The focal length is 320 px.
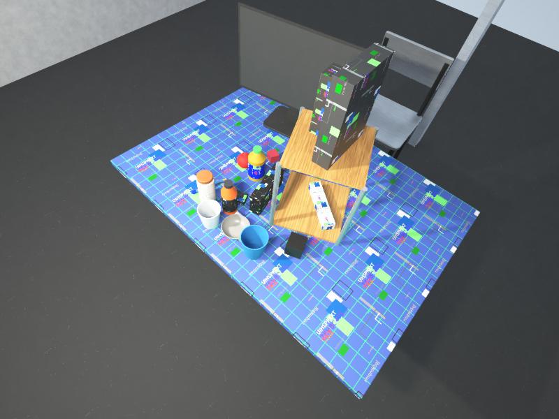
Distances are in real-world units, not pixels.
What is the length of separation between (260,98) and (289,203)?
25.17 inches

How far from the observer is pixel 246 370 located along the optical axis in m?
1.572

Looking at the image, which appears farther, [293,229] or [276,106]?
[276,106]

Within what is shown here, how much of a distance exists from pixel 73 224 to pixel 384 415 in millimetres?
1998

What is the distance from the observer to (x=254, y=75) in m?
1.360

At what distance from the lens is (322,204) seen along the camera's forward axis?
1163mm

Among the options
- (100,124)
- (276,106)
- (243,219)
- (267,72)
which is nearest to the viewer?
(243,219)

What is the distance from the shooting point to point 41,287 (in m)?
1.709

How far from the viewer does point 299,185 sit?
1.250 meters

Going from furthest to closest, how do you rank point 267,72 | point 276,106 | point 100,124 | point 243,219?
point 100,124
point 276,106
point 267,72
point 243,219

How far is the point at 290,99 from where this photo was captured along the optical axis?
135.8cm

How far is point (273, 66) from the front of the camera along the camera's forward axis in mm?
1283

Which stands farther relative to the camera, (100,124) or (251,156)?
(100,124)

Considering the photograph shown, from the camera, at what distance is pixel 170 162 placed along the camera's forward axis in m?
1.269

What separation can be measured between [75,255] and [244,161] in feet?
4.141

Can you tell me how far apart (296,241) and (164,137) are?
0.732 metres

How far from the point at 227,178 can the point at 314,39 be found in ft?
1.920

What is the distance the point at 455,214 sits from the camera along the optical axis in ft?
4.100

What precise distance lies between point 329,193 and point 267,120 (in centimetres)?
47.0

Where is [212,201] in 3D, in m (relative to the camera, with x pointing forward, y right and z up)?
(1.084, -0.225, 0.027)

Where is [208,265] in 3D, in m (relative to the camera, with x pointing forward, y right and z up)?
(1.867, -0.413, -0.323)

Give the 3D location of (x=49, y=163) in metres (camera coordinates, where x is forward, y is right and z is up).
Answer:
(2.178, -1.558, 0.311)
